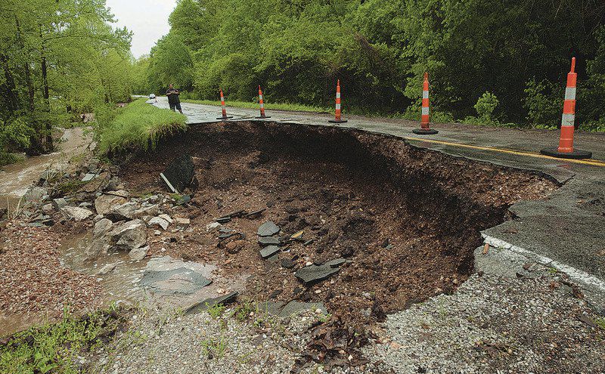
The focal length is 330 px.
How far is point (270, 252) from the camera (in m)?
5.88
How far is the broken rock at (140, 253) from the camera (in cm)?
627.9
